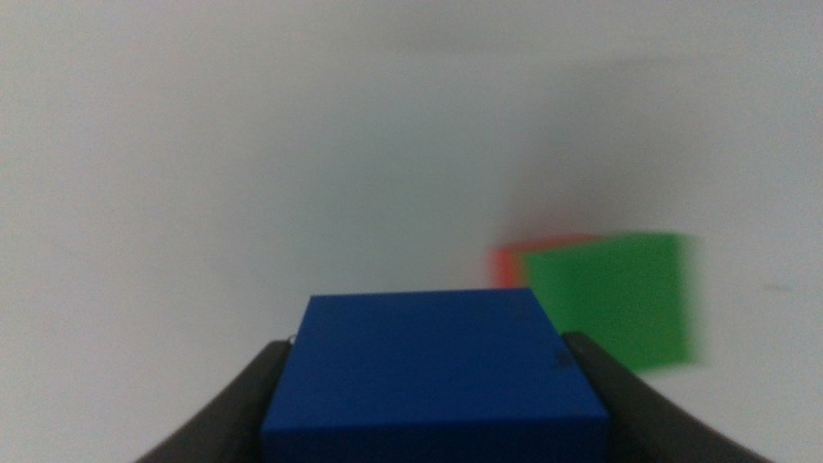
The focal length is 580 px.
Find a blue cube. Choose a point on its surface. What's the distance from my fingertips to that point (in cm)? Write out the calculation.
Where the fingertips would meet: at (436, 374), depth ≈ 11.9 cm
Blue cube: at (432, 377), depth ≈ 9.8 cm
Ahead = object depth - fingertip depth = 9.8 - 11.9 = -2.1 cm
Right of the fingertips ≈ -0.1 cm
Down from the fingertips ≈ -0.5 cm
Straight-line distance = √(ahead² + right² + down²) = √((-2.1)² + (-0.1)² + (-0.5)²) = 2.2 cm
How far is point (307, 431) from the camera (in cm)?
8.7
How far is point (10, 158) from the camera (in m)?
0.294
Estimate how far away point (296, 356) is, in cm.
10.6
